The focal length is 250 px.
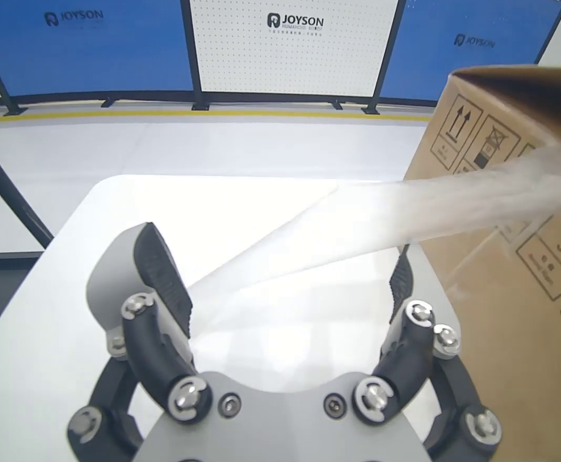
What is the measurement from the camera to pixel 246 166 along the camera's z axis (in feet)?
4.982

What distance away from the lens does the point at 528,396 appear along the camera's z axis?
0.364ft

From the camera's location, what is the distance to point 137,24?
157.9cm

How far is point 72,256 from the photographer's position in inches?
9.75

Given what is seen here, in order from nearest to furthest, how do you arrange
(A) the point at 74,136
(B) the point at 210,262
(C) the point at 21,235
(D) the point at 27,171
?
(B) the point at 210,262 → (C) the point at 21,235 → (D) the point at 27,171 → (A) the point at 74,136

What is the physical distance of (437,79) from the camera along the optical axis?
82.58 inches

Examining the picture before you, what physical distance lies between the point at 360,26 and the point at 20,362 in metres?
2.402

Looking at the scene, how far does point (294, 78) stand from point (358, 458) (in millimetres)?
2349

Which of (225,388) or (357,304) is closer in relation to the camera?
(225,388)

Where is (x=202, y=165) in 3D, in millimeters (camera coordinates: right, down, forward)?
(-469, -393, 1498)

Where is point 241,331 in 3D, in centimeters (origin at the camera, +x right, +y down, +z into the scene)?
(-3.1, 8.2, 20.4)

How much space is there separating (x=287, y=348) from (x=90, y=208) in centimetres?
28.3

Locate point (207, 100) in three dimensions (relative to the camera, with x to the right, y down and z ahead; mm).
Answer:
(-606, -1089, 2059)

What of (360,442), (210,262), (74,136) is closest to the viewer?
(360,442)

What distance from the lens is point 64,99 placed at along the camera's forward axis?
183.4 cm

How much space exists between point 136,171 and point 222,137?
0.614m

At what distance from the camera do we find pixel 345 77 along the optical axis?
2.034 meters

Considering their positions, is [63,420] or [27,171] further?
[27,171]

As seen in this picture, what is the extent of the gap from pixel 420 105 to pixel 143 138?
7.798 feet

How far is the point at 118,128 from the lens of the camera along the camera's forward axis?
1731 mm

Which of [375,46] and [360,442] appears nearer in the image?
[360,442]

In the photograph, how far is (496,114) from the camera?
0.476 ft

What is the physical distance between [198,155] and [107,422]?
1.665 metres
